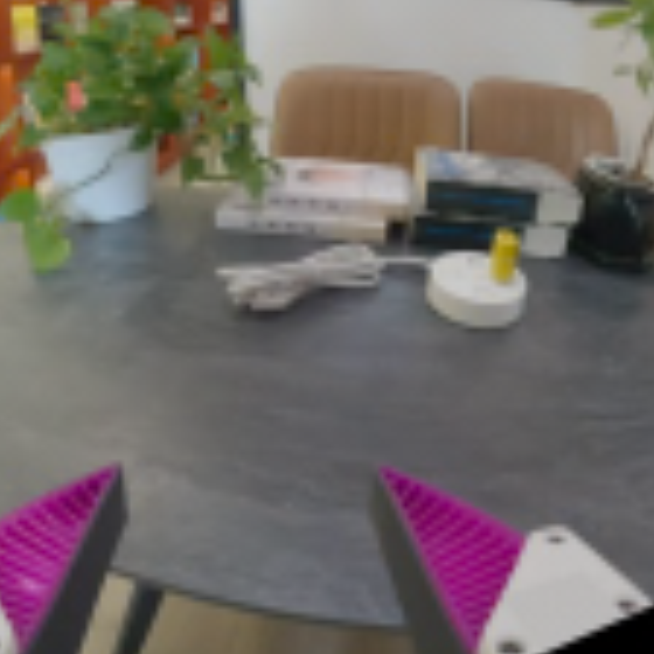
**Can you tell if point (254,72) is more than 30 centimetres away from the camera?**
Yes

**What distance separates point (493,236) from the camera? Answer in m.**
About 0.588 metres

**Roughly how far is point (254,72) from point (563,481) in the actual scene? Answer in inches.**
About 23.4 inches

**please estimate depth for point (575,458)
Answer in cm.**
About 33.5 centimetres

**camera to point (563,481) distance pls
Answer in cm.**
About 31.8 centimetres

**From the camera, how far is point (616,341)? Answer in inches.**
About 17.9 inches

